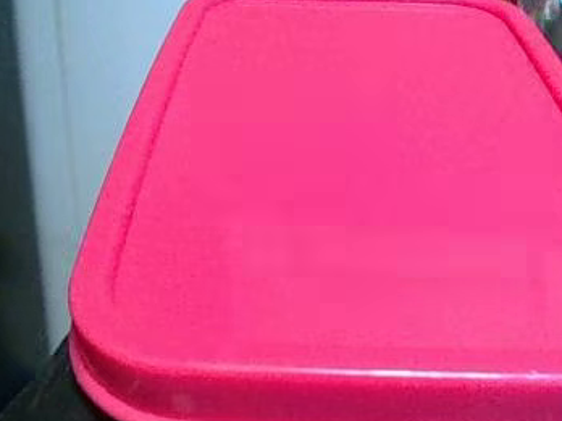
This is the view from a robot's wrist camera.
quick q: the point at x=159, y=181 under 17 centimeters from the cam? Yes
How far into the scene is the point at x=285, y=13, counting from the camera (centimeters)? Looking through the camera, the point at x=285, y=13 is about 12.5 centimeters away.
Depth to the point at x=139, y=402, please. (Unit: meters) Looking through the camera, the point at x=139, y=402 is about 0.060 meters away.
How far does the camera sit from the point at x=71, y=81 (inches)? The distance from the camera to the point at x=71, y=81 is 21.9 inches.
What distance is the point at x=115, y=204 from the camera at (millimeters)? From the viewpoint of this photo, the point at x=115, y=204 is 75 millimeters away.
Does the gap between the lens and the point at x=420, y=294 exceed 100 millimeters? No
